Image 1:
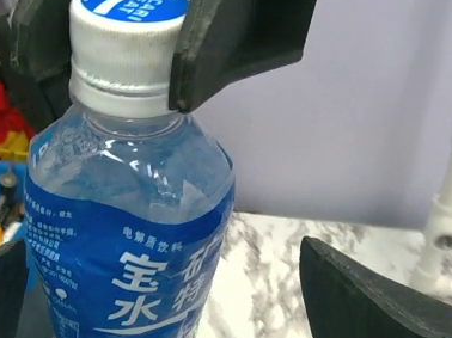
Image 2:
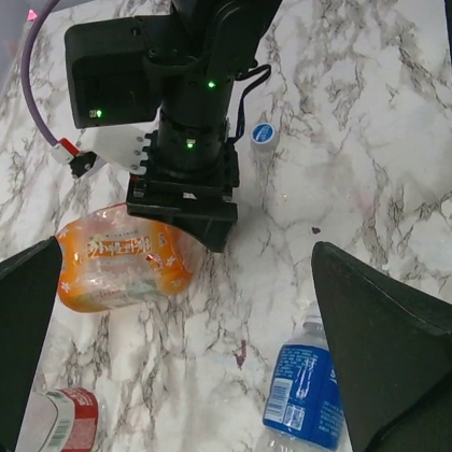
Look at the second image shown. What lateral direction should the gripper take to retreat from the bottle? Left
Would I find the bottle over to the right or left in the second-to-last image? Left
